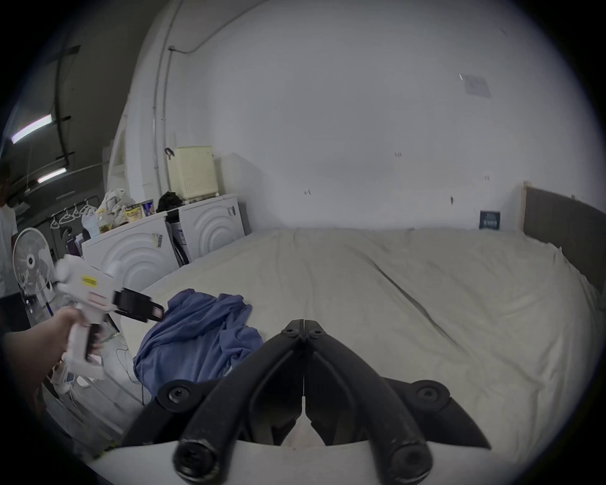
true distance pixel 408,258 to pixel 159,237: 1.266 metres
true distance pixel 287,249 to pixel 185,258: 0.736 metres
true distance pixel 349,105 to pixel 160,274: 1.569 metres
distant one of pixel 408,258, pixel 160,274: pixel 160,274
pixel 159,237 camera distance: 0.835 metres
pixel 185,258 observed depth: 1.052 metres
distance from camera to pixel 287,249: 0.898 metres
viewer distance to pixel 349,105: 0.917 metres
